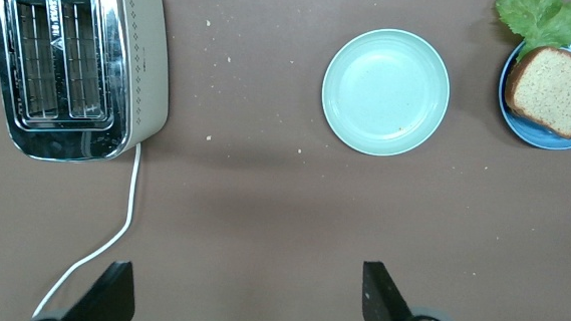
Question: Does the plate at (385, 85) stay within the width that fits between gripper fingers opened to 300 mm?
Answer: yes

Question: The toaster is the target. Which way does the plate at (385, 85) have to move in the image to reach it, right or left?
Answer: left

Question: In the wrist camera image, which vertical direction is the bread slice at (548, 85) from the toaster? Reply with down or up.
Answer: down

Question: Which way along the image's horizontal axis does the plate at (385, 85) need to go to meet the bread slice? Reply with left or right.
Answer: right

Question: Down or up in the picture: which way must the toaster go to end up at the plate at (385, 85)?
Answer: down

